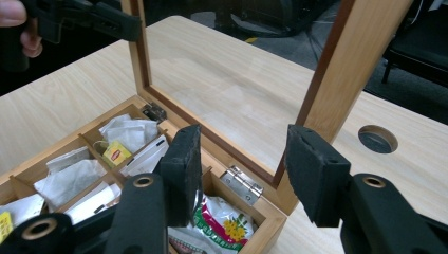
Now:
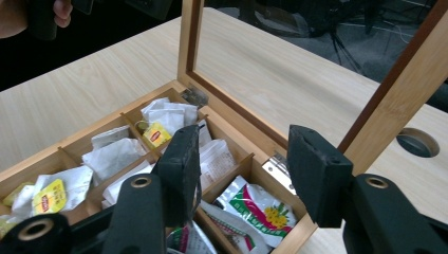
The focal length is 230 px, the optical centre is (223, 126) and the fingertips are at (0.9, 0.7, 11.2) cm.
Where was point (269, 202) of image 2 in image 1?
[228, 215]
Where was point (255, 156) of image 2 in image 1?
[212, 169]
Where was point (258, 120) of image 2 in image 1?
[213, 133]
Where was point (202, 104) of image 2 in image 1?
[162, 118]
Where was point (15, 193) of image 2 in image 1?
out of view
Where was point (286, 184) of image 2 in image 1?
[244, 195]
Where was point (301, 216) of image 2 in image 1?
[258, 227]
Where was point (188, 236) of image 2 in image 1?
out of view
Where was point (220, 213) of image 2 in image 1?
[175, 231]
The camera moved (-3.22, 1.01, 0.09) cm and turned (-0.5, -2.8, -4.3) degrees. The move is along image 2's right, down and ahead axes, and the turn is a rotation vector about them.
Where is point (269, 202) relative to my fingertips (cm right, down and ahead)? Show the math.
In image 1: (228, 215)
Lens distortion: small
Without the rotation = (228, 215) rotated by (0.5, 2.8, 4.3) degrees = (233, 213)
Disparity in x = 233 - 269 = -36 px
Pixels from centre = 233 - 223 = 10 px
Depth = (focal length × move right - pixels from centre × move ahead) / disparity = (230 × (-3.22) - 10 × 0.09) / (-36) = (-740.6 - 0.9) / (-36) = -741.5 / (-36) = 20.6 cm
Right of the camera = (x - centre x) × depth / focal length = (269 - 223) × 20.6 / 230 = 4.1 cm
Down from the camera = (y - centre y) × depth / focal length = (202 - 126) × 20.6 / 230 = 6.8 cm
From the fingertips = (right, down, depth) - fingertips = (4.1, 6.8, 20.6) - (0.9, 0.7, 11.2) = (3.2, 6.1, 9.4) cm
If I closed now, would that point be between the fingertips? no
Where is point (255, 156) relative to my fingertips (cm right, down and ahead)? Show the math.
In image 1: (212, 169)
Lens distortion: small
Without the rotation = (212, 169) rotated by (0.5, 2.8, 4.3) degrees = (220, 166)
Disparity in x = 220 - 255 = -35 px
Pixels from centre = 220 - 223 = -3 px
Depth = (focal length × move right - pixels from centre × move ahead) / disparity = (230 × (-3.22) - (-3) × 0.09) / (-35) = (-740.6 - (-0.27)) / (-35) = -740.33 / (-35) = 21.2 cm
Right of the camera = (x - centre x) × depth / focal length = (255 - 223) × 21.2 / 230 = 2.9 cm
Down from the camera = (y - centre y) × depth / focal length = (156 - 126) × 21.2 / 230 = 2.8 cm
From the fingertips = (right, down, depth) - fingertips = (2.9, 2.8, 21.2) - (0.9, 0.7, 11.2) = (2.0, 2.1, 10.0) cm
If I closed now, would that point be between the fingertips? no
